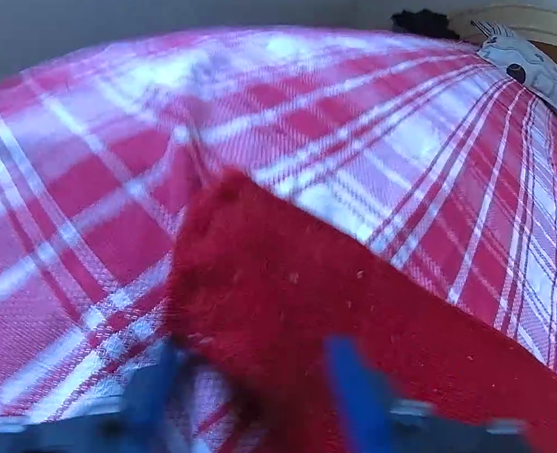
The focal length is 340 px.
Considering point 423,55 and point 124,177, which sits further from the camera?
point 423,55

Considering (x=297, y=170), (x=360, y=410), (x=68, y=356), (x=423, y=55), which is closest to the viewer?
(x=360, y=410)

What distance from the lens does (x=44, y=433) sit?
2.11 inches

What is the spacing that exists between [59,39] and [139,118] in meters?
0.880

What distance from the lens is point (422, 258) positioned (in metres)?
0.177

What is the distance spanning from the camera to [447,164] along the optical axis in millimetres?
255

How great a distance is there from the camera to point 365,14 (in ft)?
4.680

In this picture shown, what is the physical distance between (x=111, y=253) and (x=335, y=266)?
0.322ft

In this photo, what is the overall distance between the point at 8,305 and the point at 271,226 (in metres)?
0.120

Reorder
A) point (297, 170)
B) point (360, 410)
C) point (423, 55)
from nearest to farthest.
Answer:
point (360, 410) → point (297, 170) → point (423, 55)

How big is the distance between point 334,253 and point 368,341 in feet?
0.141

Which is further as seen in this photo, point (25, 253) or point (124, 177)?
point (124, 177)

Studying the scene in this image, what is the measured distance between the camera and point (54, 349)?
0.321 feet

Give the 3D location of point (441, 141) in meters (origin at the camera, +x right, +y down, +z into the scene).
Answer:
(0.149, -0.079, 0.278)

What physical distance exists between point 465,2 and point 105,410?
6.193 ft

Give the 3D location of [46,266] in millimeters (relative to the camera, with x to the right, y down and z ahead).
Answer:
(-96, 15, 117)

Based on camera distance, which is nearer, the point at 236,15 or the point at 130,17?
the point at 130,17

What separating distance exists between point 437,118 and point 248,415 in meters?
0.320

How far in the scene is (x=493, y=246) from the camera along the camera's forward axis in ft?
0.692

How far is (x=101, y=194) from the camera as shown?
0.477ft

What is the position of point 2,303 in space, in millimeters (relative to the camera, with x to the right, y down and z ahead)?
(-110, 29, 101)

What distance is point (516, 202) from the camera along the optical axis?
27.0 centimetres

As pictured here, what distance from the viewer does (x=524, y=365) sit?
15.4 cm
